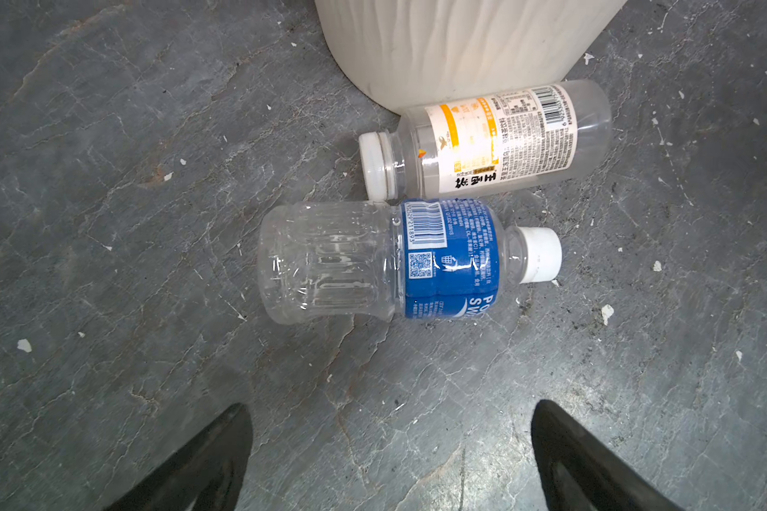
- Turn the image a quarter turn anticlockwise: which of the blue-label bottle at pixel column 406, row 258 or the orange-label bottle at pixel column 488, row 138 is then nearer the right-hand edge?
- The blue-label bottle.
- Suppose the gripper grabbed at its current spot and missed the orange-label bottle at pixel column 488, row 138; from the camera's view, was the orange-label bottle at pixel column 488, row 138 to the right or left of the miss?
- Right.
